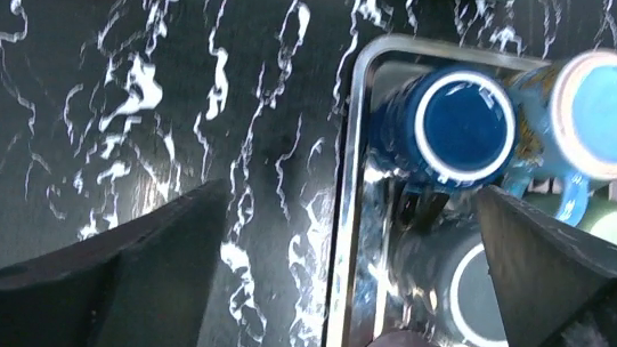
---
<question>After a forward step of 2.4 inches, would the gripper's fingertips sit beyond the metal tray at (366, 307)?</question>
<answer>Yes.</answer>
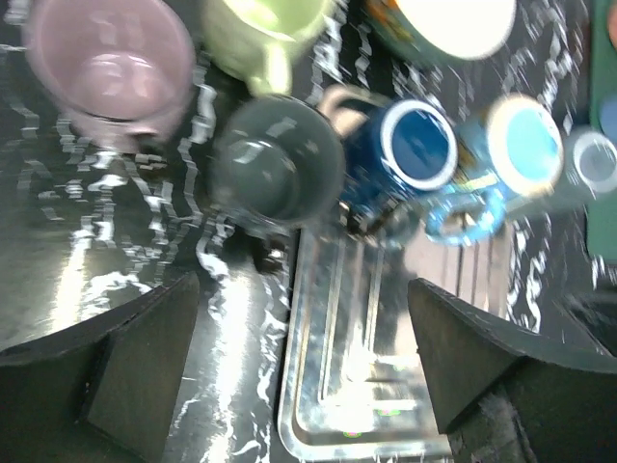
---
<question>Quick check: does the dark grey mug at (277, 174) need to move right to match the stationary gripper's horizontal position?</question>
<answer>Yes.</answer>
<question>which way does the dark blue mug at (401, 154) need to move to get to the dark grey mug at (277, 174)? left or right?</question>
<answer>Left.</answer>
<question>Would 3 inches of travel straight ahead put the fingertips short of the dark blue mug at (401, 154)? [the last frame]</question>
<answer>Yes.</answer>
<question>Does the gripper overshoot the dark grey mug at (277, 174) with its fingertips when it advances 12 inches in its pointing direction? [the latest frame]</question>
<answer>Yes.</answer>
